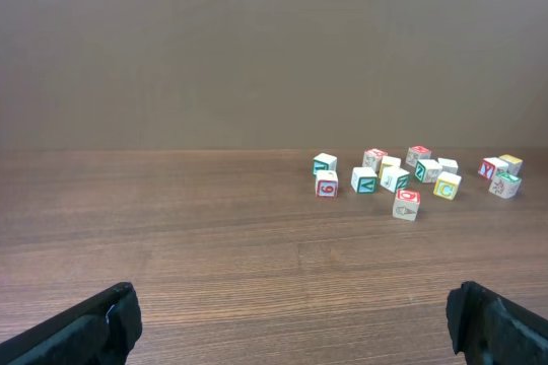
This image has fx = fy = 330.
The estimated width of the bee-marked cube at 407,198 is 33 millimeters.
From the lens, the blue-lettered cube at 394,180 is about 511 millimeters away.
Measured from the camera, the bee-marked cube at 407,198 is 442 millimeters away.
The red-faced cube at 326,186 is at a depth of 483 millimeters.
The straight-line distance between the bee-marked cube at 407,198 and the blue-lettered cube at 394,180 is 73 millimeters.
